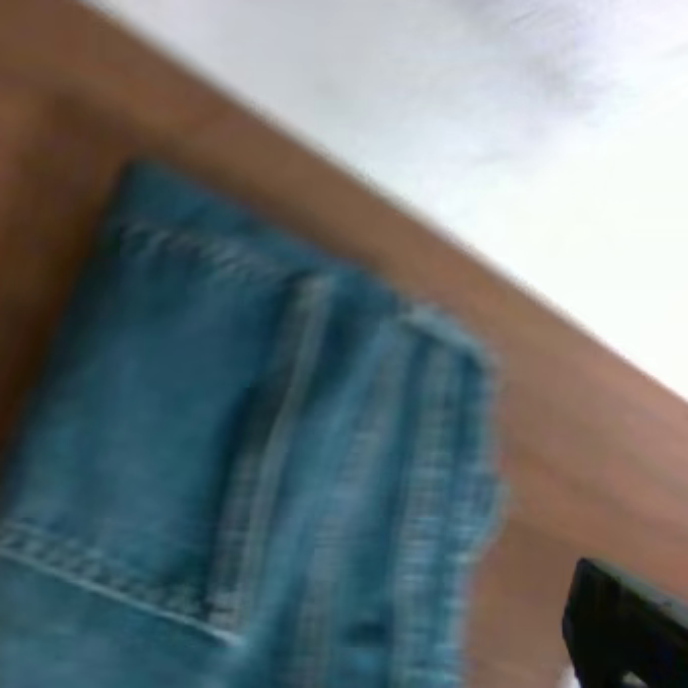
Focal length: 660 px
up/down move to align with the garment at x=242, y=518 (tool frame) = down by 9 cm
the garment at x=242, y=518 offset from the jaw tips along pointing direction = 13 cm
